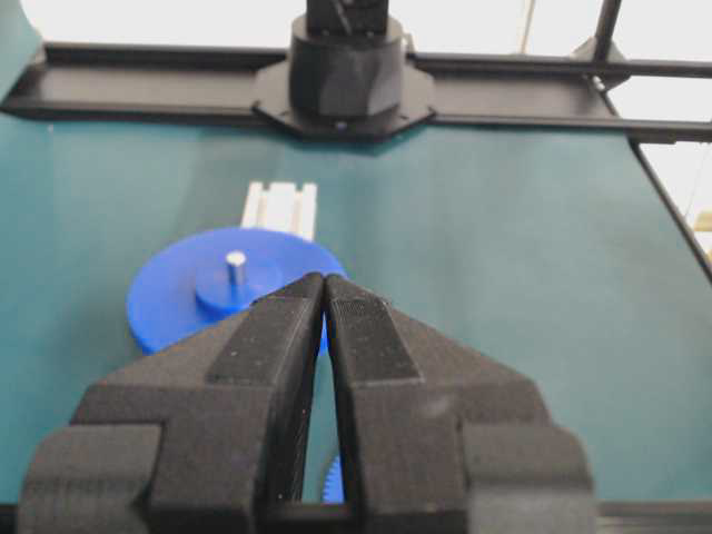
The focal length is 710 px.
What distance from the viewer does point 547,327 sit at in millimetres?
535

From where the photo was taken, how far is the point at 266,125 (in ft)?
2.665

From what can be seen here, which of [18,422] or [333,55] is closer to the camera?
[18,422]

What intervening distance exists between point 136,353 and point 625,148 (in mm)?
585

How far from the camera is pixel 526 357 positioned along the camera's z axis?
50.8 cm

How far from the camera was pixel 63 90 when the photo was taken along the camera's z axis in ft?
2.848

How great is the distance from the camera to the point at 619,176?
74.3cm

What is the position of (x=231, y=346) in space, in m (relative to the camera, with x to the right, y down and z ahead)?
(-0.017, 0.013, 0.111)

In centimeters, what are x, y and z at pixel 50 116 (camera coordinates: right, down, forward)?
(-33.9, -17.0, 82.0)

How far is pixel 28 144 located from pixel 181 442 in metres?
0.786

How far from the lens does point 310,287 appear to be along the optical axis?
14.9 cm

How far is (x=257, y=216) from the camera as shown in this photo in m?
0.652

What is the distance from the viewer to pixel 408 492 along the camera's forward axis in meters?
0.079

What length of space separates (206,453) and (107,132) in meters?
0.783

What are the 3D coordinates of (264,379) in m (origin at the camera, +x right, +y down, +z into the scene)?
(-0.011, 0.016, 0.098)

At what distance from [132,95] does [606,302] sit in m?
0.597

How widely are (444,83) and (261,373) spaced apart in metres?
0.883

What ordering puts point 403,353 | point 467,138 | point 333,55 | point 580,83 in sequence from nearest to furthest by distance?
point 403,353 < point 333,55 < point 467,138 < point 580,83

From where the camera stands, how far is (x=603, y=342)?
0.523 meters

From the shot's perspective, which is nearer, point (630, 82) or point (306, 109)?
point (306, 109)

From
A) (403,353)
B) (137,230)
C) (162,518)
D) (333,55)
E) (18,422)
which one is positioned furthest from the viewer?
(333,55)

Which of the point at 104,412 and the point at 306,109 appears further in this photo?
the point at 306,109
